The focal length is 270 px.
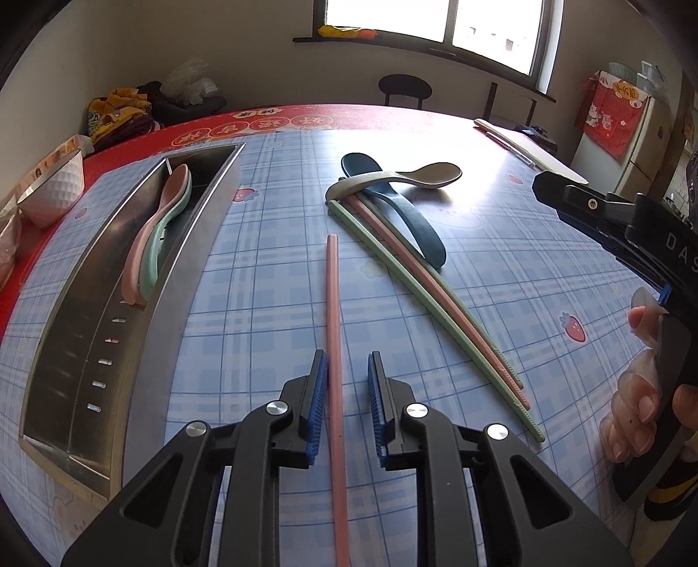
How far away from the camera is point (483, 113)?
110.9 centimetres

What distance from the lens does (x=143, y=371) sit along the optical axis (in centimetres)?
8.4

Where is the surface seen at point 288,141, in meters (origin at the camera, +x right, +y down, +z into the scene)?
(-0.079, -0.201, 0.317)

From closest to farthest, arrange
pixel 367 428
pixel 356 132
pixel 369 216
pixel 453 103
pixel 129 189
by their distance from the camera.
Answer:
pixel 367 428
pixel 369 216
pixel 129 189
pixel 356 132
pixel 453 103

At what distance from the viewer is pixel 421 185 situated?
0.780 feet

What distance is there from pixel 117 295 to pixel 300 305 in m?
0.143

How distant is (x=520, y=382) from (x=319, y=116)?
19.06 inches

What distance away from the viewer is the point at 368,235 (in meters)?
0.185

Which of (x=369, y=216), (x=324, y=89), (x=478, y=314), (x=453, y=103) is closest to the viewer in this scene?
(x=478, y=314)

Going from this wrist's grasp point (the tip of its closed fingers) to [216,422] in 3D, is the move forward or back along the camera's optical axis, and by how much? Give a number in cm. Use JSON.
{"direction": "back", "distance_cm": 2.5}

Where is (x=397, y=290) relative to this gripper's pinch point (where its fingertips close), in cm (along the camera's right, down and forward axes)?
(3.1, -3.5, 3.3)

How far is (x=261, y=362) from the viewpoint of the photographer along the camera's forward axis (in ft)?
0.421

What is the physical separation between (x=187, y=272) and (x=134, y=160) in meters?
0.388

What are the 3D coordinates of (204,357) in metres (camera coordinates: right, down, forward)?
(-0.076, 0.036, 0.127)

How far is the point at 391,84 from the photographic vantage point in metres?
0.932

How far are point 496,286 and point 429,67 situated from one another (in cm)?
134.0

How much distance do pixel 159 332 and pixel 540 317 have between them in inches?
9.13

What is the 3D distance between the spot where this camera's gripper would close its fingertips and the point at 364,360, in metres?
0.010

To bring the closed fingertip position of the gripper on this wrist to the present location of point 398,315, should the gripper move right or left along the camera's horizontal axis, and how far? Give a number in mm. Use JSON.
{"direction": "right", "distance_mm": 29}

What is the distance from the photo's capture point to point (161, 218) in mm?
171

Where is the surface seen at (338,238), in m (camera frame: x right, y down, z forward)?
(-0.006, -0.037, 0.190)

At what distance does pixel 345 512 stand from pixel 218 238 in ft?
0.632

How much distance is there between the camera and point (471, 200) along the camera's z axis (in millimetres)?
245

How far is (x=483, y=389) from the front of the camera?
0.405 ft

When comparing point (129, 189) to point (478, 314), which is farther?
point (129, 189)

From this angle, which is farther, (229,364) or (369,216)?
(369,216)

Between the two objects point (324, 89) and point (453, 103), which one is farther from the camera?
point (453, 103)
